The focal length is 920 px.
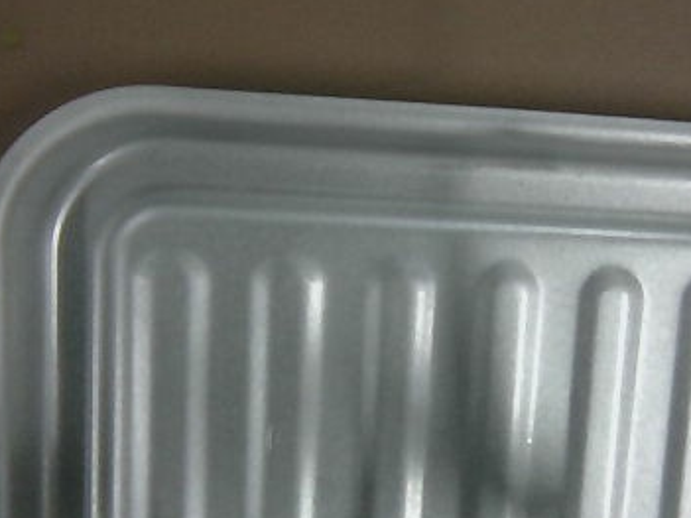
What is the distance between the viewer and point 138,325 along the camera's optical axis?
16.4 centimetres

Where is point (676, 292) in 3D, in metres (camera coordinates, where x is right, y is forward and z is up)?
(0.062, 0.168, -0.006)

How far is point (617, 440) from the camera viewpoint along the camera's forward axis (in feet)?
0.56

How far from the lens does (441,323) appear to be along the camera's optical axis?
0.547 feet

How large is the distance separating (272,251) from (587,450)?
0.07 metres

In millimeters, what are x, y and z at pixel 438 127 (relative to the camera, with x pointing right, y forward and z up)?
(16, 162, 23)

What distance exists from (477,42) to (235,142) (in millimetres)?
46

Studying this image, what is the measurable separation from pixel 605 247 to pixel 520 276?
0.66 inches

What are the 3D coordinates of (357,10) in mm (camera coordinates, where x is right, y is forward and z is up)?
(2, 164, 43)

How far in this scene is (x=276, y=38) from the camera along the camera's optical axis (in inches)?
6.43

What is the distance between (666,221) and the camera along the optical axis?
0.17 metres

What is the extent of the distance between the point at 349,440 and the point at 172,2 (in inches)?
3.24

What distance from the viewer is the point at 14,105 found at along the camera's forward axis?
162mm

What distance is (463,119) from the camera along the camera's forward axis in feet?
0.53

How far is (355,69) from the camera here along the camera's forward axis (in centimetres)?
16.4

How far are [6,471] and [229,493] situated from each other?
38mm

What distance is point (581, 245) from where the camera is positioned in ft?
0.55

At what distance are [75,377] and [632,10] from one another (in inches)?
4.68
